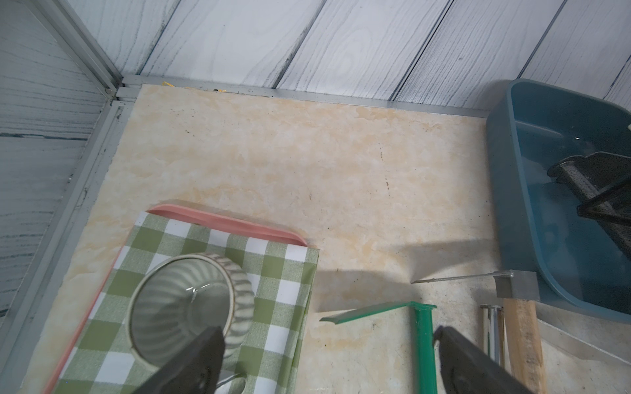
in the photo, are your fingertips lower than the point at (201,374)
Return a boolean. false
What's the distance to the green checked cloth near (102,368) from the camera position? roughly 21.4 cm
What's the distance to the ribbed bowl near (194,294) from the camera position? roughly 25.0 cm
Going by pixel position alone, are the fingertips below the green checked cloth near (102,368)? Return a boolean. false
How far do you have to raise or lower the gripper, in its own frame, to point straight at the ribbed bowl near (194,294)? down by 10.8 cm
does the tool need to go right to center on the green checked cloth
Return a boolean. false
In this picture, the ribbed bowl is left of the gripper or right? left
